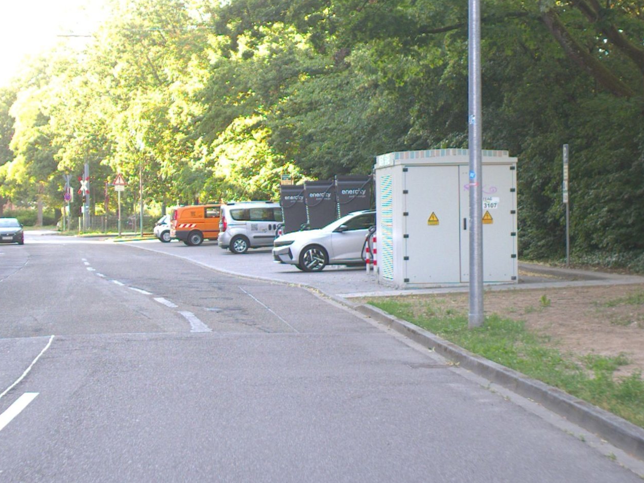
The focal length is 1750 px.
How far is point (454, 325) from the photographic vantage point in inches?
847

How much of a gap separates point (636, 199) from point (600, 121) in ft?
10.6

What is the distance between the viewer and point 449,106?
149ft

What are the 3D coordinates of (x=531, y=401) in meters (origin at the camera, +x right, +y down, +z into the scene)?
(1.67, 1.27, 14.04)

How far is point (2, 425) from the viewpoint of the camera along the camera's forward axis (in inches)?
484

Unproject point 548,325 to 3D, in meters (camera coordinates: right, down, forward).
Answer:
(2.70, 1.00, 21.00)

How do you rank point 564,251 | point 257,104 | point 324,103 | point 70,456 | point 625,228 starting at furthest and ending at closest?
point 257,104 → point 324,103 → point 564,251 → point 625,228 → point 70,456

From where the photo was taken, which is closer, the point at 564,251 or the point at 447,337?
the point at 447,337

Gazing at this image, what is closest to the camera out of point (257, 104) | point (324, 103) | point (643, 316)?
point (643, 316)

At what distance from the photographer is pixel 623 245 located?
38534 millimetres

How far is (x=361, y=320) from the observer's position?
77.7 feet

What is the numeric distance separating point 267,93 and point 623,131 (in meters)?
38.0

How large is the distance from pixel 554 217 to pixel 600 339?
22.8 metres

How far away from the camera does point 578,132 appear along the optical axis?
4025 cm

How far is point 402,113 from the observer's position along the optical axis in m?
55.8

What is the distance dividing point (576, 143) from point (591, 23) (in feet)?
16.5

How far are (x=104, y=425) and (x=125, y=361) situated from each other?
5.09 m

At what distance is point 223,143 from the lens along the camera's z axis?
78366mm

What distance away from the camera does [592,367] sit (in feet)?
51.9

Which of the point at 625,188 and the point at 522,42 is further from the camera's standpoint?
the point at 522,42

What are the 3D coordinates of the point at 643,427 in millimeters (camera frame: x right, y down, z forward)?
(2039, 1172, 11188)

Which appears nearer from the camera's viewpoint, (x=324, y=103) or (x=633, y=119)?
(x=633, y=119)

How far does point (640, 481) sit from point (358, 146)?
51.7 m
